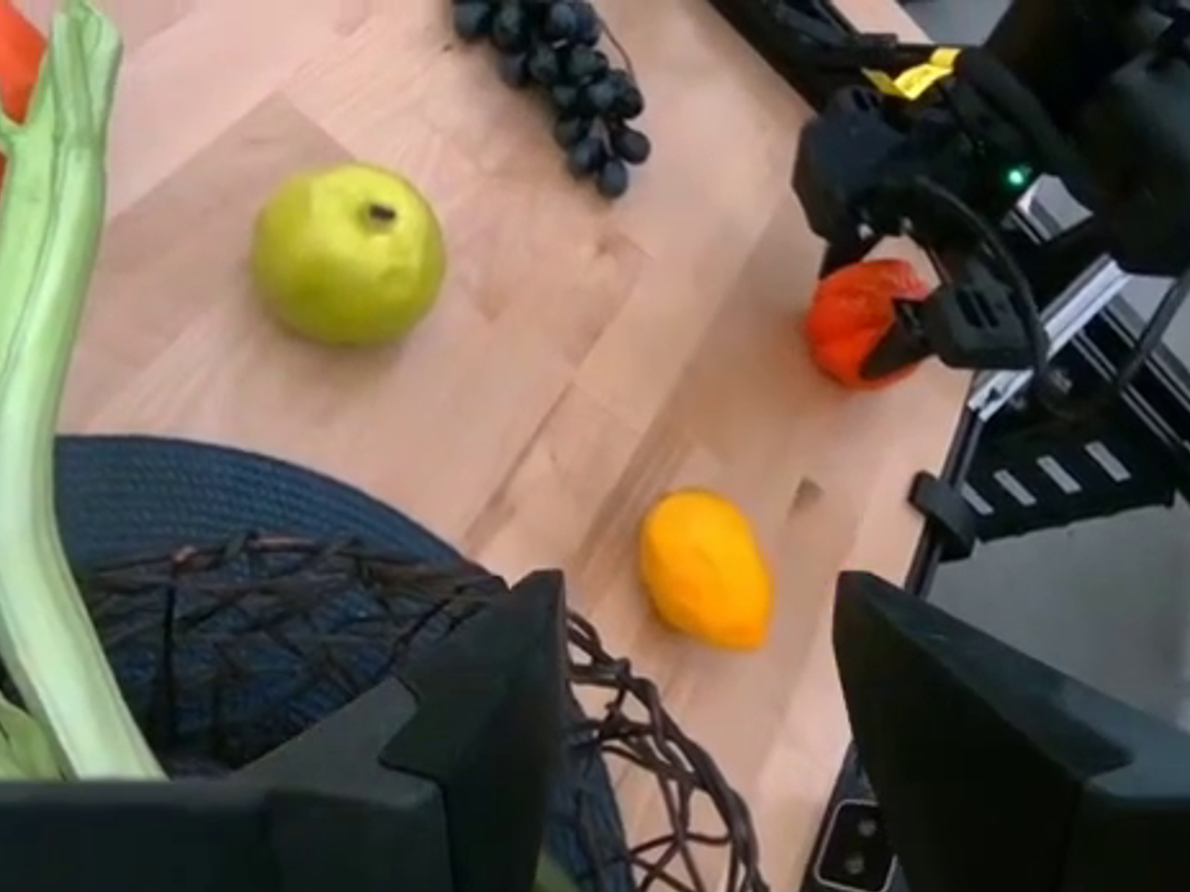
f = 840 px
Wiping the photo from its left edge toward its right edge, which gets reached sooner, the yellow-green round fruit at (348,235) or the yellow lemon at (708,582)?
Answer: the yellow-green round fruit
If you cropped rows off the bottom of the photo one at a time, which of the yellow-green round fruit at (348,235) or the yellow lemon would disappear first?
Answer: the yellow lemon
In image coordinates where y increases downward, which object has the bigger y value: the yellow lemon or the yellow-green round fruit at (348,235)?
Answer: the yellow lemon
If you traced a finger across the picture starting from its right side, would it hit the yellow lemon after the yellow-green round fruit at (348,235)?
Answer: no
